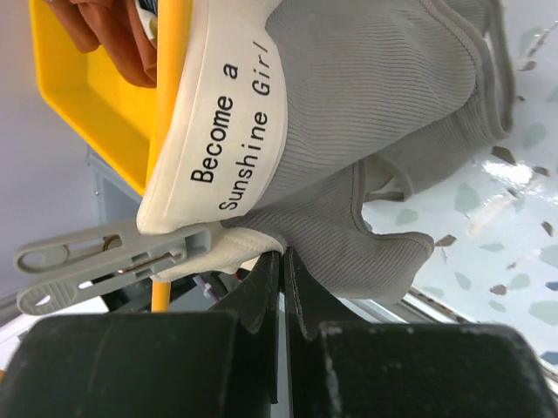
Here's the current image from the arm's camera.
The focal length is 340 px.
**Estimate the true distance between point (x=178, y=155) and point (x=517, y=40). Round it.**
21 cm

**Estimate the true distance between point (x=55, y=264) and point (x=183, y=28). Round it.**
8 cm

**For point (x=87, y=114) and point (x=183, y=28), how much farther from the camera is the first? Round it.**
36 cm

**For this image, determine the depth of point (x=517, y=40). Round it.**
20 cm

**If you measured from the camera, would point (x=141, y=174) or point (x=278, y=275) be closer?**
point (x=278, y=275)

